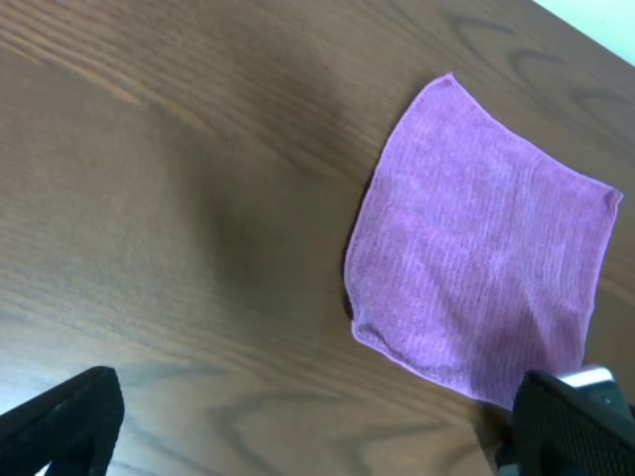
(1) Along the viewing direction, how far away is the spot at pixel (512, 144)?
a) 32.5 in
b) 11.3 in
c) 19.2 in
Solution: c
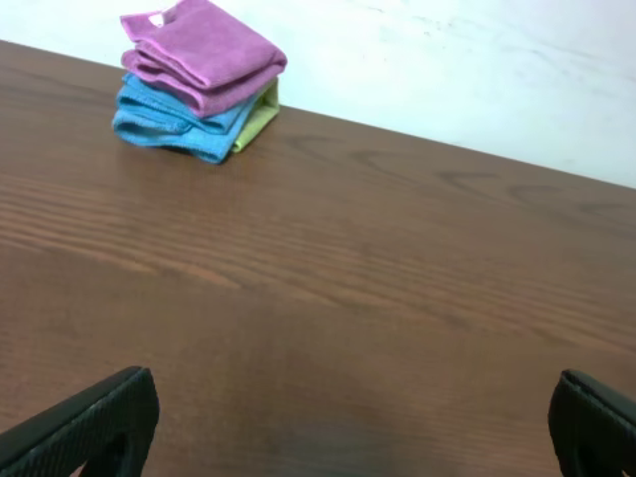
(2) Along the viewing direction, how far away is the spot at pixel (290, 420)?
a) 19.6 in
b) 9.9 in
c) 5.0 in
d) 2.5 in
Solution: b
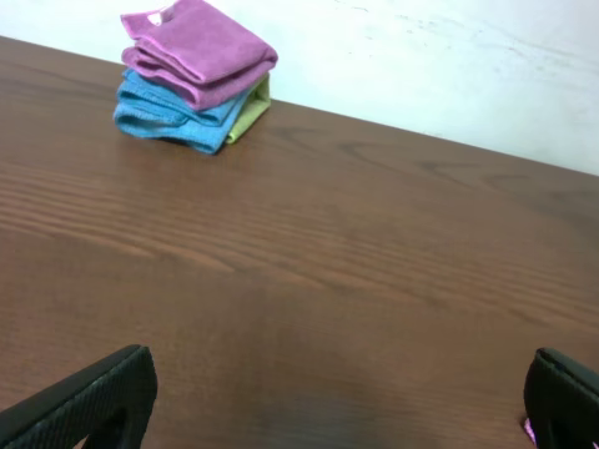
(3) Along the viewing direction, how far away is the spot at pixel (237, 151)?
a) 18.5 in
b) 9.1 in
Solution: a
